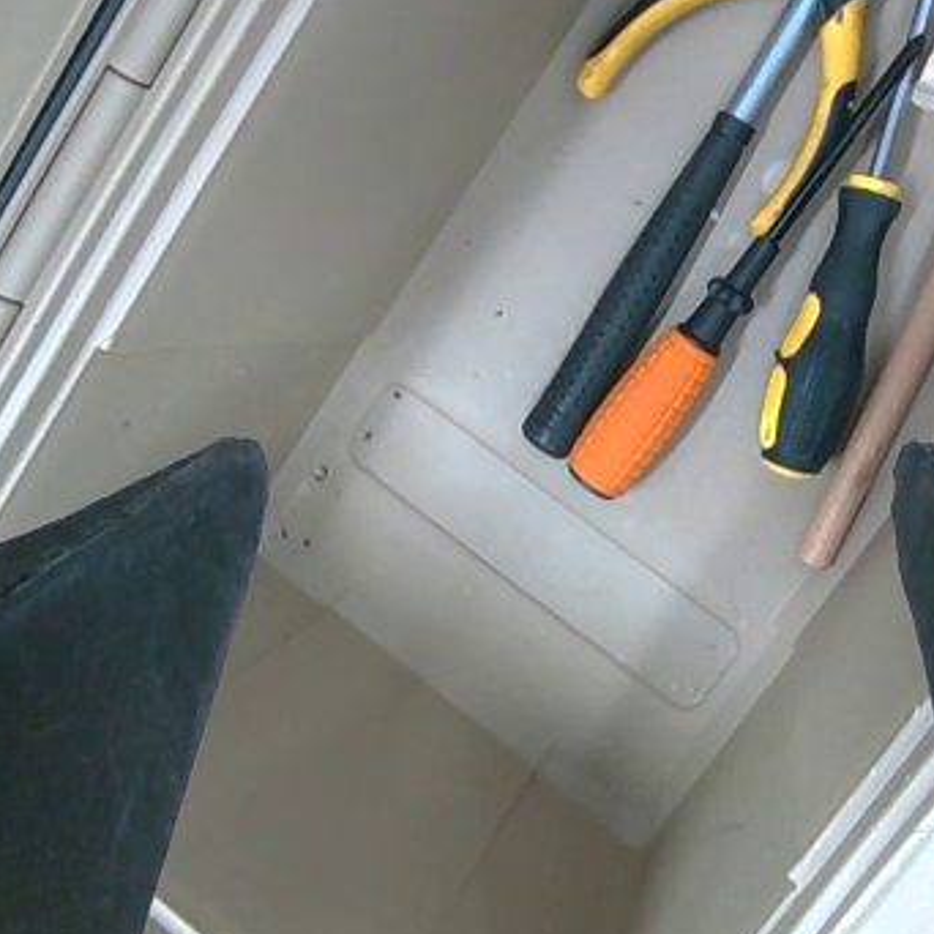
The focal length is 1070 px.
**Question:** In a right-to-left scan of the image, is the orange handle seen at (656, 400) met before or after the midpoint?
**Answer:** before

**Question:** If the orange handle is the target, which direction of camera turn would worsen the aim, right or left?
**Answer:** left

